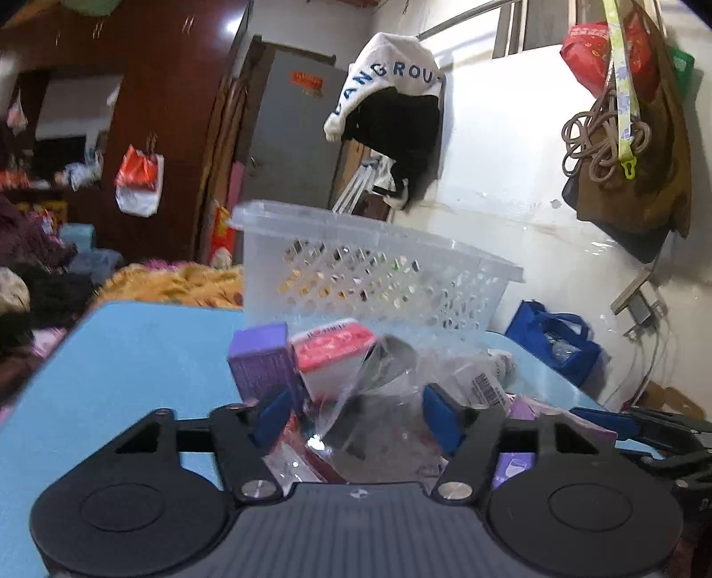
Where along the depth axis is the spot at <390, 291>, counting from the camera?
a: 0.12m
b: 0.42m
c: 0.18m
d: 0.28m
d
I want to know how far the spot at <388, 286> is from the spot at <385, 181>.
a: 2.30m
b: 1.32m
b
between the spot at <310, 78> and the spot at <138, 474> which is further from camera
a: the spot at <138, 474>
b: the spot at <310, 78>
b
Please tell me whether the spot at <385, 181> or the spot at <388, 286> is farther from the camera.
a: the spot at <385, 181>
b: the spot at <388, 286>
a
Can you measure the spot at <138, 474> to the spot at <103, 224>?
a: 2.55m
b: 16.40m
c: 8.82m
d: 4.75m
a
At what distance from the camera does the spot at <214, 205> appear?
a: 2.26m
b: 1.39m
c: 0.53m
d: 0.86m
a
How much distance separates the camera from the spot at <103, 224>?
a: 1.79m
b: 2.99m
a
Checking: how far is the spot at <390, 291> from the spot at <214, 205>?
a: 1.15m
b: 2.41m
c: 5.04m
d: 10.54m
b
